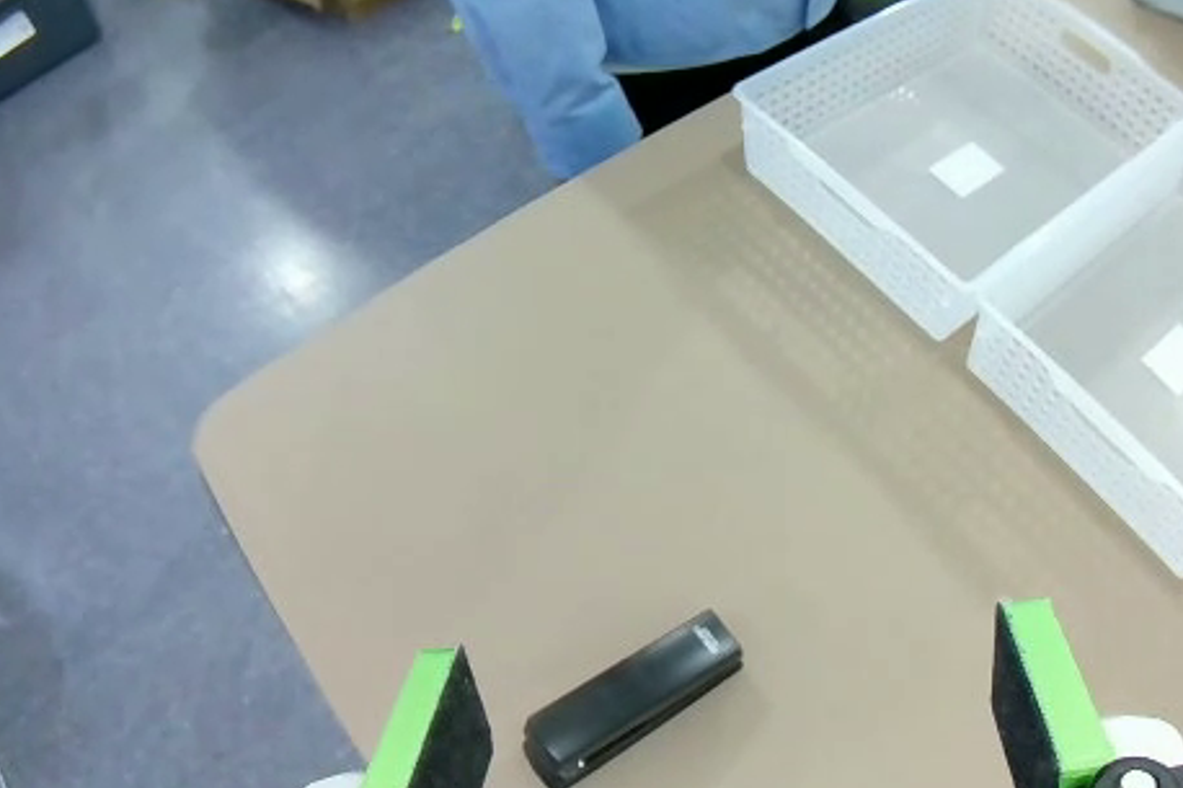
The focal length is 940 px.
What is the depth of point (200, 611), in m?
1.406
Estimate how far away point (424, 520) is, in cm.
52.8
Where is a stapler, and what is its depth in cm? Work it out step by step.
Location: (631, 698)
Endpoints: (532, 764), (730, 632)
Apparent span = sqrt((730 - 532)^2 + (764 - 632)^2) = 238 px
True span: about 11.7 cm
Distance = focal length * true span / apparent span = 940 * 11.7 / 238 = 46.2 cm
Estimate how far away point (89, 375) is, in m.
1.659
